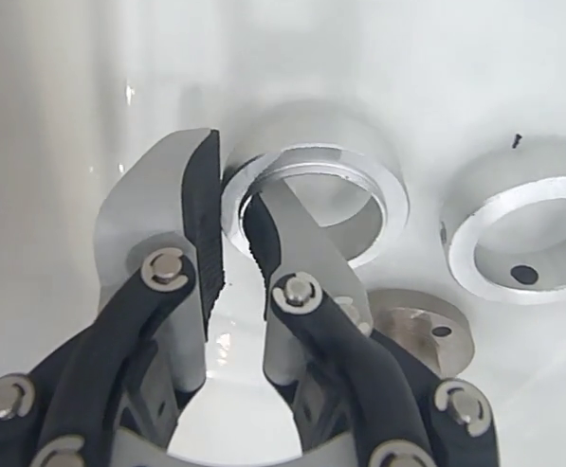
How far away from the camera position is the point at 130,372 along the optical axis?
0.248 ft

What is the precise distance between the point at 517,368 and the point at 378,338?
13.6cm

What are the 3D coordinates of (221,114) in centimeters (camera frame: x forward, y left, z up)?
(12.2, 1.7, 3.3)

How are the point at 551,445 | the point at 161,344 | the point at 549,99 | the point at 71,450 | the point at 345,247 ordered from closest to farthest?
the point at 71,450 → the point at 161,344 → the point at 549,99 → the point at 345,247 → the point at 551,445

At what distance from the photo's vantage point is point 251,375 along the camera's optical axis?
0.220 m

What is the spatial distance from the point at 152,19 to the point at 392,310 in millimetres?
121

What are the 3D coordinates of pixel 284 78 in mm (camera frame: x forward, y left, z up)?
(114, -1, 40)

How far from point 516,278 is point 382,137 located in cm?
6.1

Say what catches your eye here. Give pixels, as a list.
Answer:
- metal ring (327, 185)

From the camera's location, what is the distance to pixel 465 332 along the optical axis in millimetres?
171

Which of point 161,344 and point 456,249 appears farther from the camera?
point 456,249

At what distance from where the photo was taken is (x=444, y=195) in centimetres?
13.7

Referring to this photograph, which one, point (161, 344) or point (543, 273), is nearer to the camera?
point (161, 344)

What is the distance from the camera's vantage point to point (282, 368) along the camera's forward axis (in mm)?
96

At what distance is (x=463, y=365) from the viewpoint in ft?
0.595

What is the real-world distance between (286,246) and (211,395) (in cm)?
15.6

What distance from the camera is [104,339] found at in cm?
7.7

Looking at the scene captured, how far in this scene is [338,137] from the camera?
116 mm
